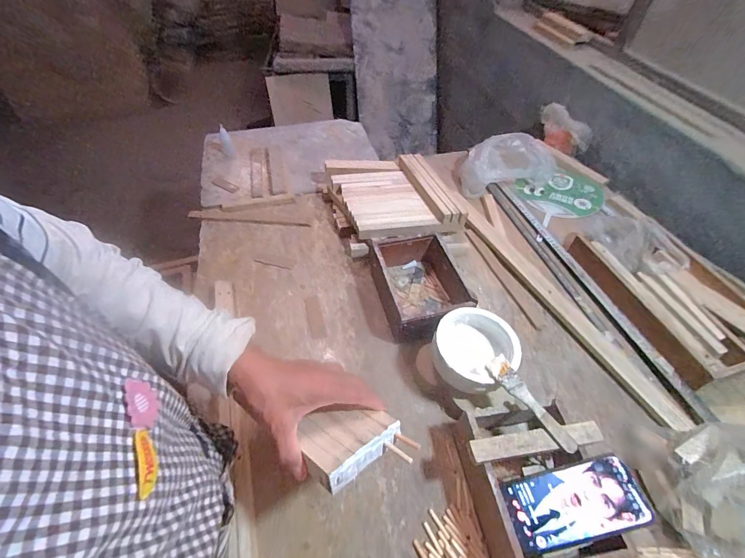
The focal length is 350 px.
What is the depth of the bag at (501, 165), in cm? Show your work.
Edge pixels: (458, 176), (553, 158)
Physical span parallel to the image plane ≈ 26.7 cm
Span in pixels = √((553 − 458)² + (176 − 158)²) = 97 px
Distance = focal length × physical span / span in pixels = 350 × 26.7 / 97 = 96.3 cm
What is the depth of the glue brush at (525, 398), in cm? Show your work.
Edge pixels: (491, 359), (571, 453)
Physical span parallel to the image plane ≈ 16.5 cm
Span in pixels = √((571 − 491)² + (453 − 359)²) = 123 px
Distance = focal length × physical span / span in pixels = 350 × 16.5 / 123 = 47.0 cm
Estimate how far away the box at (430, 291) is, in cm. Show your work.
Edge pixels: (392, 238), (428, 338)
Physical span parallel to the image plane ≈ 20.3 cm
Span in pixels = √((428 − 392)² + (338 − 238)²) = 106 px
Distance = focal length × physical span / span in pixels = 350 × 20.3 / 106 = 67.0 cm
